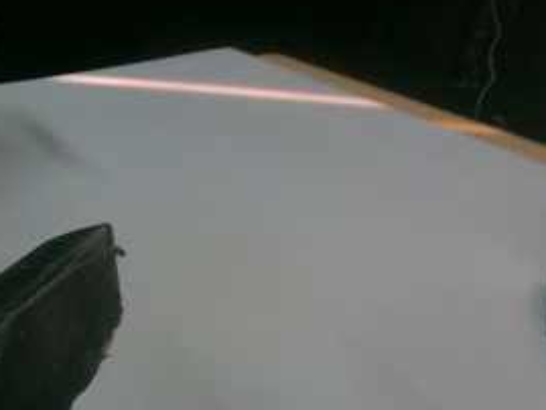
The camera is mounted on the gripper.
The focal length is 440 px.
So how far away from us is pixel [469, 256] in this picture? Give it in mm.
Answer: 287 mm.
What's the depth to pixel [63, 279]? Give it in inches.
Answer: About 2.8 in from the camera.
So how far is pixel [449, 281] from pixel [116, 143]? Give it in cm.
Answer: Estimated: 30.4 cm.
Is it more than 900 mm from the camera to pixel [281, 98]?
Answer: No
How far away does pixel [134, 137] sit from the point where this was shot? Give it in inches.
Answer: Maybe 16.4 in.
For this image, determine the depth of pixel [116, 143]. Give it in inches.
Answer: Roughly 15.9 in from the viewpoint.
